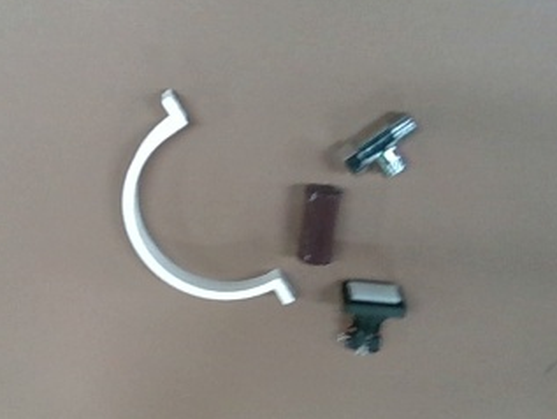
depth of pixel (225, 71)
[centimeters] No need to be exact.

54 centimeters

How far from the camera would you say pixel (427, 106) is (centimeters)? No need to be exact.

55 centimeters

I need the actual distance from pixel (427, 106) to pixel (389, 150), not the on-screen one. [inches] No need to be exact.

2 inches

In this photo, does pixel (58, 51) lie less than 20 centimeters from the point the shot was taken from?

No

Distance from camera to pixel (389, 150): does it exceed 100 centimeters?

No

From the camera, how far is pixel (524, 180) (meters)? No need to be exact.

0.58 meters

